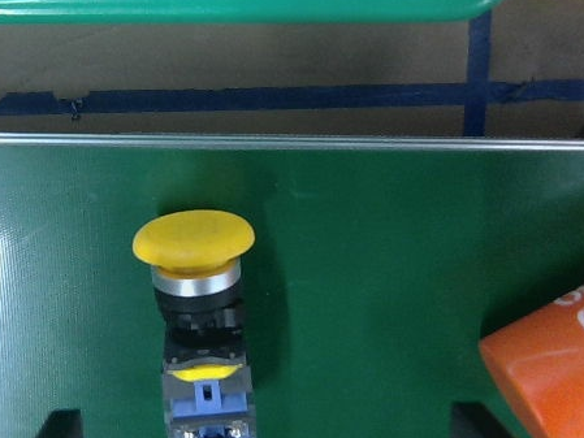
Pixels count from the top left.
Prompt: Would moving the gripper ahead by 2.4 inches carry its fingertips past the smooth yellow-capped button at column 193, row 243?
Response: Yes.

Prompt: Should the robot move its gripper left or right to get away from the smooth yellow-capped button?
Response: Right.

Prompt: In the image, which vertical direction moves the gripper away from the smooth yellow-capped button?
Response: Down.

